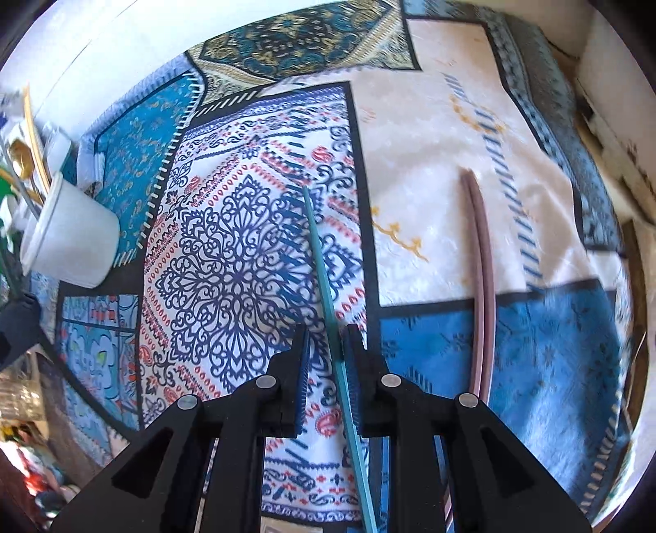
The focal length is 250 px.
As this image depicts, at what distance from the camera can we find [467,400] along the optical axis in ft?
0.207

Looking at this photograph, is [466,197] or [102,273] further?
[102,273]

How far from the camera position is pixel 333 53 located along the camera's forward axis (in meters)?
0.195

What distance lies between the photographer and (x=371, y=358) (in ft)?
0.303

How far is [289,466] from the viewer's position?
0.111m

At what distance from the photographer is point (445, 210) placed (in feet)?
0.434

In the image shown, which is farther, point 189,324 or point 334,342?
point 189,324

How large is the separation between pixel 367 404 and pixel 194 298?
128 millimetres

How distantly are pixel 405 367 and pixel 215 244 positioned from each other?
13.7 centimetres

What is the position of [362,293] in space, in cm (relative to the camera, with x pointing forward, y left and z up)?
(12.8, -2.1, -1.1)

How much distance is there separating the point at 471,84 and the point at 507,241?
0.555 feet

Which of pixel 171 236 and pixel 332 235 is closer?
pixel 332 235

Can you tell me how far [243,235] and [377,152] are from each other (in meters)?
0.104

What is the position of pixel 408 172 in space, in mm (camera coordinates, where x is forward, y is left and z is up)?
(143, -55, 62)

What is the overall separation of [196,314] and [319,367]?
3.36 inches

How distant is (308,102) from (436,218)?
5.75 inches

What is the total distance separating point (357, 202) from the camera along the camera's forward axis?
5.64 inches

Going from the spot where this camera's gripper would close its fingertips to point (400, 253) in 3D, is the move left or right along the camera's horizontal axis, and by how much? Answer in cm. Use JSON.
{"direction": "right", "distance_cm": 4.2}

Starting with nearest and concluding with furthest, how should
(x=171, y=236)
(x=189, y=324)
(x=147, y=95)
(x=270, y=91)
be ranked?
(x=189, y=324)
(x=171, y=236)
(x=270, y=91)
(x=147, y=95)

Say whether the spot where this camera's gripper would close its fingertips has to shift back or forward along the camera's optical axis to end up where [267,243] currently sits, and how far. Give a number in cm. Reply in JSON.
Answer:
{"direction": "forward", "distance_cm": 2.0}

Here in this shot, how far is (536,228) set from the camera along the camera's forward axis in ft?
0.383

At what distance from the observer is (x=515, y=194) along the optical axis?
0.126m

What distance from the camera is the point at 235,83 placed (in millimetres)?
218

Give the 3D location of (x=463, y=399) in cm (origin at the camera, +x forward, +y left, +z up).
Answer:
(6.4, -4.6, -4.1)

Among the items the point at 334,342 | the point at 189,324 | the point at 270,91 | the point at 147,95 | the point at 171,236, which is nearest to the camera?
the point at 334,342

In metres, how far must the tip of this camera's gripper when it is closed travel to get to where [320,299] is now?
0.022

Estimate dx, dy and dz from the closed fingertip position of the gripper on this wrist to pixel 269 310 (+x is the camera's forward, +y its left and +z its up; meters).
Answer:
(0.007, 0.030, 0.015)
